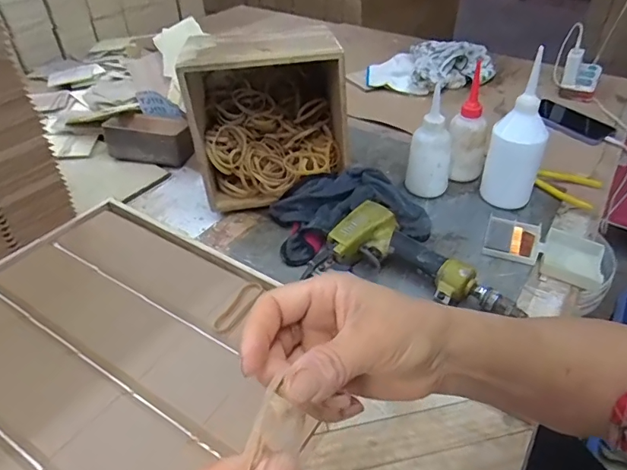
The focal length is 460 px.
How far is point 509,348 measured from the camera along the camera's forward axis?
0.276 meters

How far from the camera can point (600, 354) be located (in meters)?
0.301

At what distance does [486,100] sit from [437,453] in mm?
750

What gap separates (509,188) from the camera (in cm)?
71.0

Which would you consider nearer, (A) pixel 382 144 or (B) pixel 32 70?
(A) pixel 382 144

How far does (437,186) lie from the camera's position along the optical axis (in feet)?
2.165

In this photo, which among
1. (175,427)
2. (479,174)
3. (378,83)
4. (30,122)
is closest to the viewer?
(175,427)

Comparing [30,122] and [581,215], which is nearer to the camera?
[30,122]

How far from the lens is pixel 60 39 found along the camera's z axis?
3.635ft

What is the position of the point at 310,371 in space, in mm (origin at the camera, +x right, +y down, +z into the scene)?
(-1, 64, 218)

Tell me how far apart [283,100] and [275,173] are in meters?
0.127

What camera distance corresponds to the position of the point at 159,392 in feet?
1.479

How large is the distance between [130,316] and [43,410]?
0.387ft

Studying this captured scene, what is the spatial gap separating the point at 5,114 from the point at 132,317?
265 millimetres

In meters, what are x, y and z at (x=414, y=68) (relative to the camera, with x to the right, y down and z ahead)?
(0.208, -0.340, 0.926)

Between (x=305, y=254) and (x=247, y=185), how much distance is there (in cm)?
14.1

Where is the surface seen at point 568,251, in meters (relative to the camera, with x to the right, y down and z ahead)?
(0.335, 0.022, 0.582)

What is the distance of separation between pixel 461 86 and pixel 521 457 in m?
0.803

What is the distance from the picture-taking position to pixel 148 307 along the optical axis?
533mm

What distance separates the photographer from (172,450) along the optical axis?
40.4 cm

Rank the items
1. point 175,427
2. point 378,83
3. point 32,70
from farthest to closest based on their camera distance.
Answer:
point 32,70
point 378,83
point 175,427

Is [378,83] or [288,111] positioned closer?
[288,111]

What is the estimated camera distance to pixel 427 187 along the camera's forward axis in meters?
0.665
